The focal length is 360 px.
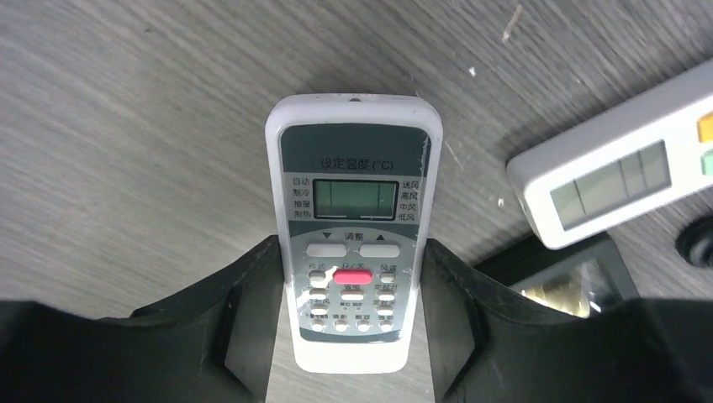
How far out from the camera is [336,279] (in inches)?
5.22

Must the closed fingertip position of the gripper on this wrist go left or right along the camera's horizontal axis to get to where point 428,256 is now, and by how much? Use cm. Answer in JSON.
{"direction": "right", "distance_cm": 2.8}

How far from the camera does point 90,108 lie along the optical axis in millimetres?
126

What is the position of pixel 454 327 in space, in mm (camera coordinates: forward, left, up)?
(92, -25, -32)

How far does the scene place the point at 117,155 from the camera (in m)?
0.14

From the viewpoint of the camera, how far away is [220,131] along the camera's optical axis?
0.13 metres

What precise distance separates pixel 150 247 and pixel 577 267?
0.18 meters

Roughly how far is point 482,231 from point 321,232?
74mm

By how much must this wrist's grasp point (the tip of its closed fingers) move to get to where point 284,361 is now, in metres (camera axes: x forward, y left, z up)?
(0.054, 0.037, -0.071)

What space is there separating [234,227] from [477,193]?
0.10 metres

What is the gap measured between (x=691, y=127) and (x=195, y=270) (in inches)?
7.67

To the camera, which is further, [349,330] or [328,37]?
[349,330]

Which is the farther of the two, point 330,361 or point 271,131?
point 330,361

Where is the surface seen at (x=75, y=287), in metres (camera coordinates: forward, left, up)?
(0.171, 0.134, -0.041)

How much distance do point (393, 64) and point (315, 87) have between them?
0.03m

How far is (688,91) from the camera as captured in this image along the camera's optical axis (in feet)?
0.37

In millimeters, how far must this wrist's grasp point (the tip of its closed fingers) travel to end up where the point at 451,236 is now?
45

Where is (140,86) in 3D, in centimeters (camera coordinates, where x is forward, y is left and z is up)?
(12.2, 7.3, 4.0)

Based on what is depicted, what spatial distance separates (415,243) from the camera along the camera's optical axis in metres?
0.12

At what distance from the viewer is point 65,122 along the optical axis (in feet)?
0.42

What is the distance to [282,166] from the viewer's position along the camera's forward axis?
0.11 metres

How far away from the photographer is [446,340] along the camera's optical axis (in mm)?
101

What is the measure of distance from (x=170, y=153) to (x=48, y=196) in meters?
0.06

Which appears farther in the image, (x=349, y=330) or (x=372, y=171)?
(x=349, y=330)

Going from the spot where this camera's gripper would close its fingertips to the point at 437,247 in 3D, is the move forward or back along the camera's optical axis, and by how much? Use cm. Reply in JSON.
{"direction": "back", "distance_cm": 2.1}
